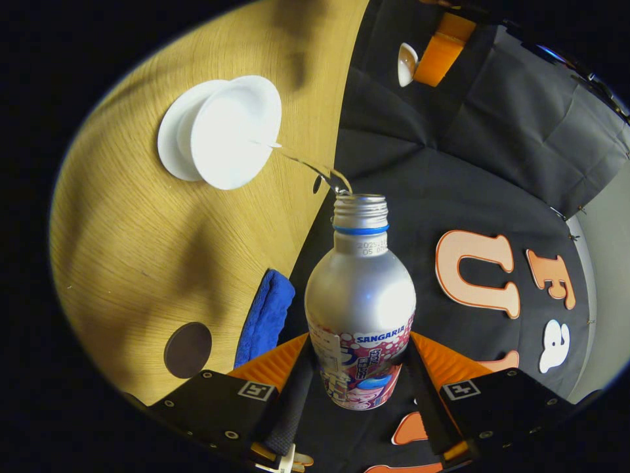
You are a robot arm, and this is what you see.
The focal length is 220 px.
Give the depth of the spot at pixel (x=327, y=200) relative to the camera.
Approx. 612 mm
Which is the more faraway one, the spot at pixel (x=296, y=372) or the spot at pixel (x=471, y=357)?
The spot at pixel (x=471, y=357)
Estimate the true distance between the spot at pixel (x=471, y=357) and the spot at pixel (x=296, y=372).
Approx. 449 mm
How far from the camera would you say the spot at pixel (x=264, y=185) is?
Approx. 277 mm
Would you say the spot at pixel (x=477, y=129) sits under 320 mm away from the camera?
No
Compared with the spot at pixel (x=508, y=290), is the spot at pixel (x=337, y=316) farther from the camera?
No
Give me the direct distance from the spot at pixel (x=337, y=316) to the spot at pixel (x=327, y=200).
Approx. 552 mm
